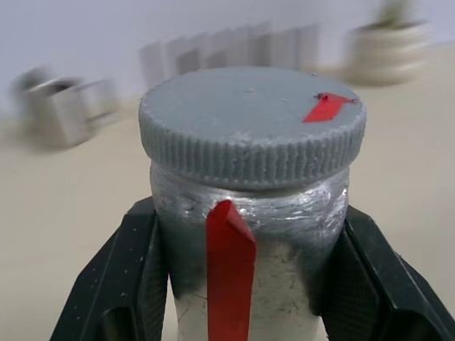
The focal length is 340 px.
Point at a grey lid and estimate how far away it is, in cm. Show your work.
Position in the image: (224, 127)
Edges: (140, 128), (364, 128)
Size in pixels = 364 - 140 = 224 px
Physical size: about 4.2 cm
Distance from the camera = focal length * physical size / size in pixels = 340 * 4.2 / 224 = 6.4 cm
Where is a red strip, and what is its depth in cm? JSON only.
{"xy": [231, 244], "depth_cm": 6.2}
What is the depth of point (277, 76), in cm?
8.5
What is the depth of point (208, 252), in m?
0.064
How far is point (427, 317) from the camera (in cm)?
5.8
